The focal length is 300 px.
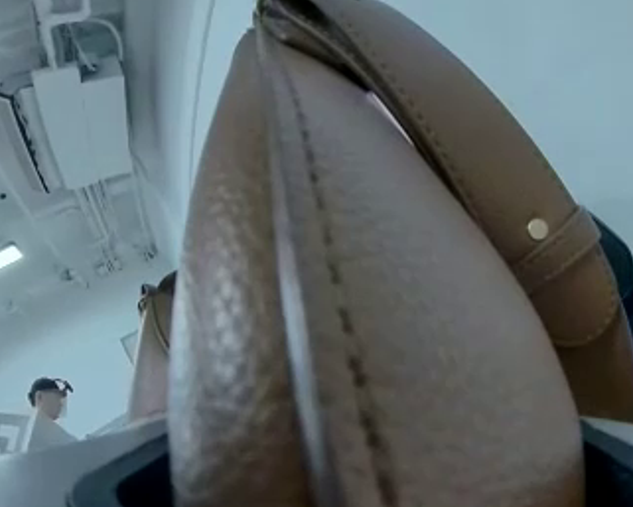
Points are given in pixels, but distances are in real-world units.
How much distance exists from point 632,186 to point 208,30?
1.258m

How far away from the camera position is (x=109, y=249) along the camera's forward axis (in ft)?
10.389

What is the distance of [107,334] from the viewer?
3.082 meters

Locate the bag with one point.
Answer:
(363, 448)

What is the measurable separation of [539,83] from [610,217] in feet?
0.646

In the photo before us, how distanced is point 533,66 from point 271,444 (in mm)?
456

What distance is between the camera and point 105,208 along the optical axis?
8.837 feet

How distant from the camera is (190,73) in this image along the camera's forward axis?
118.6cm

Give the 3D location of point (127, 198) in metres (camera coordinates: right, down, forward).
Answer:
(-1.902, -0.561, 2.832)

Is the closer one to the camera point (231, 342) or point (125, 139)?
point (231, 342)

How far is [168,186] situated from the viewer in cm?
219.6

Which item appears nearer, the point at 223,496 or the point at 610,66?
the point at 223,496

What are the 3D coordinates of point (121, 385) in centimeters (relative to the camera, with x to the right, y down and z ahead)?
(-218.3, 137.6, 289.1)

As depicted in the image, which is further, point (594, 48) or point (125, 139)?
point (125, 139)

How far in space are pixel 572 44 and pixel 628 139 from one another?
0.437 ft

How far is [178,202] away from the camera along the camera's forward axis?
2.091 meters

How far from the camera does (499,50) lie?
1.013 ft

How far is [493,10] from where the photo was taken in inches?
11.45
